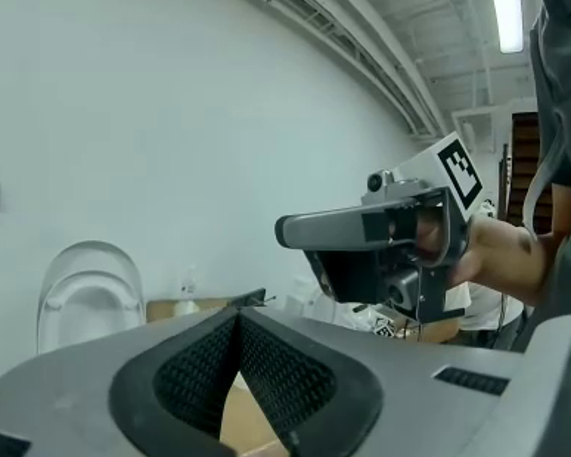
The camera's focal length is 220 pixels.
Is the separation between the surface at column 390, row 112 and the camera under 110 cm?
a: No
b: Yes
a

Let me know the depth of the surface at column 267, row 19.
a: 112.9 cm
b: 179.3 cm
a

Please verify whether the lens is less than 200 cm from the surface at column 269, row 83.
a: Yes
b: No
a

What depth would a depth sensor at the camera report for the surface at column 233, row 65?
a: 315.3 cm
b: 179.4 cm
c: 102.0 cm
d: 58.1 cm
c

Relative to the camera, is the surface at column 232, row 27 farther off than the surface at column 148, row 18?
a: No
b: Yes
b

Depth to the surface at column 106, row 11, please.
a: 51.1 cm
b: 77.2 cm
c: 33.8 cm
a

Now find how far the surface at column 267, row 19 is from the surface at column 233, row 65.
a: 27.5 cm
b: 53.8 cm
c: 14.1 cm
b

